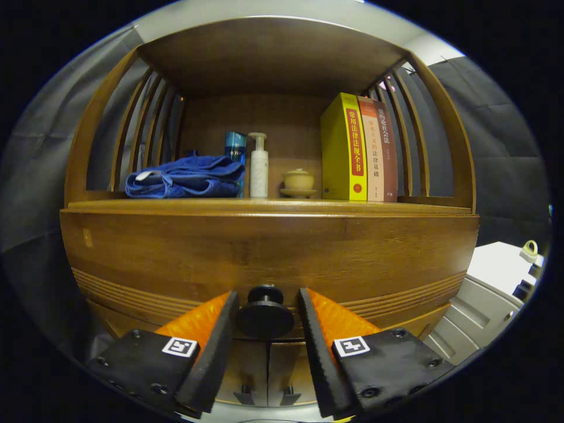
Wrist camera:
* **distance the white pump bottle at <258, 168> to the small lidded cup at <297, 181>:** 104mm
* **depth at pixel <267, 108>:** 500mm
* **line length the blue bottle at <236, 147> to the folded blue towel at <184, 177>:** 229mm
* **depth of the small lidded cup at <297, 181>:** 433mm
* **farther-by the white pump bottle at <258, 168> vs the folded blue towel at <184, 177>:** 221mm
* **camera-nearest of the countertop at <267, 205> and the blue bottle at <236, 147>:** the countertop
